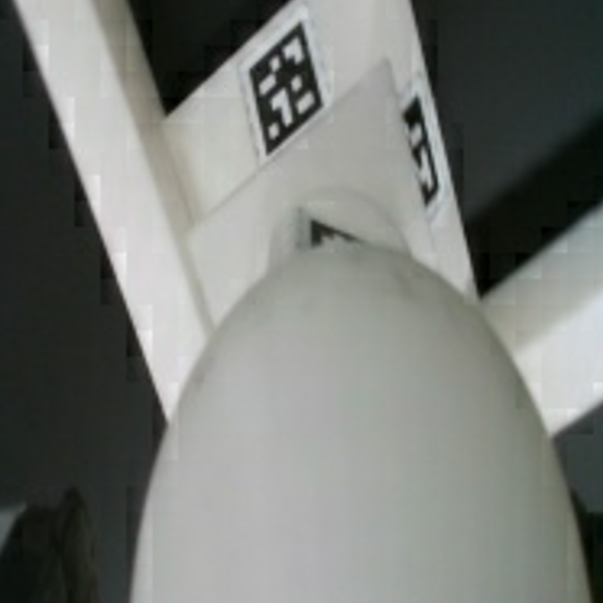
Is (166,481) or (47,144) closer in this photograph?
(166,481)

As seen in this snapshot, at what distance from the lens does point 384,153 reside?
123 mm

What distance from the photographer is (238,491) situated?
0.185 feet

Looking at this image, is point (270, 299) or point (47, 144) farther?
point (47, 144)

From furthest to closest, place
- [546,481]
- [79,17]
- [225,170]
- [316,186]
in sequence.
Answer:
1. [225,170]
2. [79,17]
3. [316,186]
4. [546,481]

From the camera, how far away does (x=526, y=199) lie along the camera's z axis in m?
0.190

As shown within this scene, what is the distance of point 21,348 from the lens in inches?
8.06

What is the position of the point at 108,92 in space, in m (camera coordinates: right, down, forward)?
(-0.059, -0.036, 0.154)

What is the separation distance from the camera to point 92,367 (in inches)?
8.11

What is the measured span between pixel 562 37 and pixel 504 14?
21mm

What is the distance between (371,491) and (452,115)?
14.7 centimetres

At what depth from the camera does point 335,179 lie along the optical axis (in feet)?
0.409

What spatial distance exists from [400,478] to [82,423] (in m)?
0.187

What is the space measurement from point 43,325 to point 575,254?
0.654 ft

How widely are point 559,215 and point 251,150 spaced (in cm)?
11.4

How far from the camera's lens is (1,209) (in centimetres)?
19.3

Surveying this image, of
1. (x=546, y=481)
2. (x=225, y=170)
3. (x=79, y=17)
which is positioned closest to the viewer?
(x=546, y=481)

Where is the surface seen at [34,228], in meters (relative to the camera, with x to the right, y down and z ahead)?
(-0.103, -0.016, 0.195)

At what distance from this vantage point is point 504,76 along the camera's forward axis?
0.182 meters

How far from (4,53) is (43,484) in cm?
10.1

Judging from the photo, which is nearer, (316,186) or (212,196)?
(316,186)

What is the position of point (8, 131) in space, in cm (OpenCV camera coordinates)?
(-10.9, -3.6, 18.7)

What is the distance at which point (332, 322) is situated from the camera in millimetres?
61
